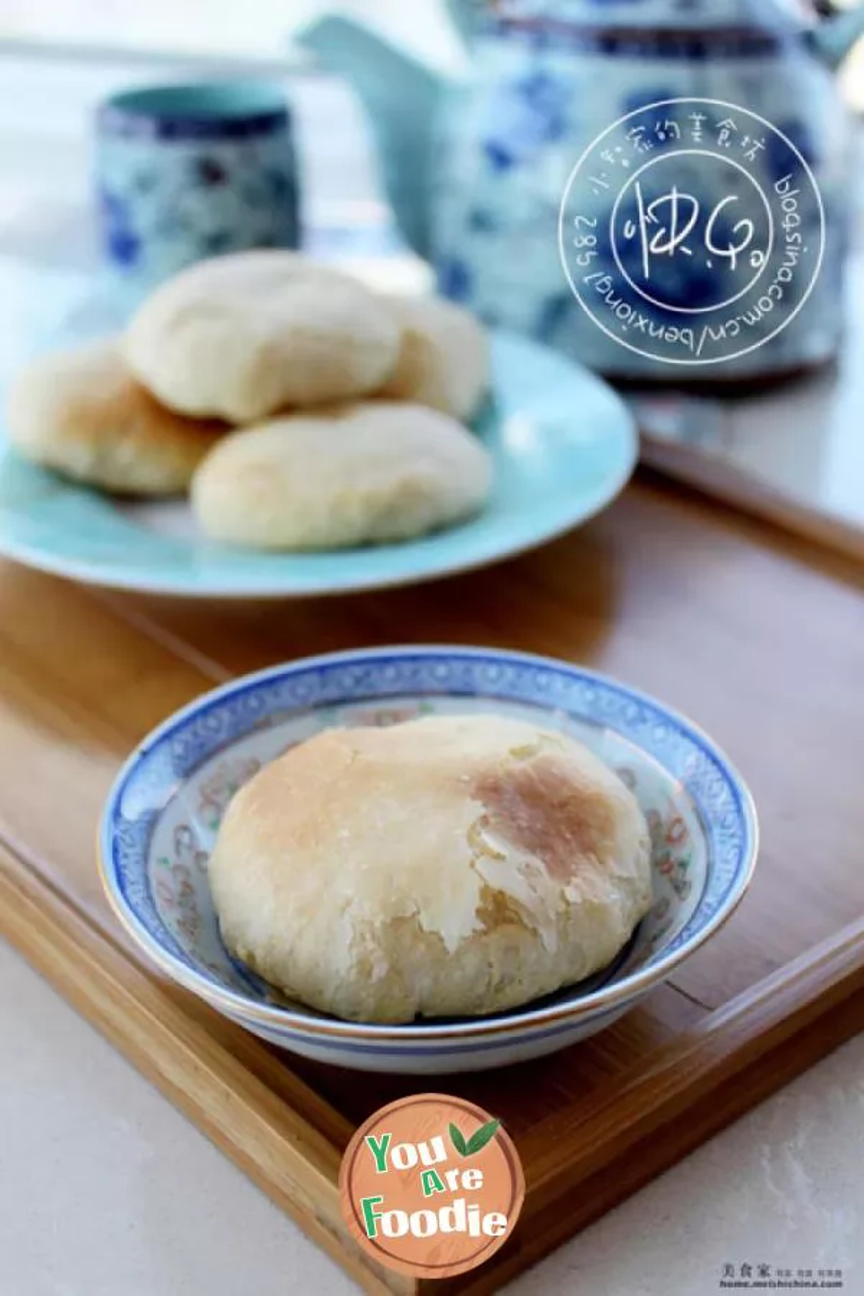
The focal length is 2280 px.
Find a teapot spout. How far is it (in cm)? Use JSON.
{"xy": [389, 113], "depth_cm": 69.9}
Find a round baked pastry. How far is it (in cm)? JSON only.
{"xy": [431, 867], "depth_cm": 40.9}
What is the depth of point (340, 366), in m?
0.581
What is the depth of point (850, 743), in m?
0.497
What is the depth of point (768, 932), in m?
0.445
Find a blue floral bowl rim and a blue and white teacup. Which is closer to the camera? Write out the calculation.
Blue floral bowl rim: at (419, 1030), depth ~ 38.7 cm
Blue and white teacup: at (193, 176), depth ~ 69.3 cm
Compare the depths: 38.7 < 69.3
Closer to the camera: blue floral bowl rim
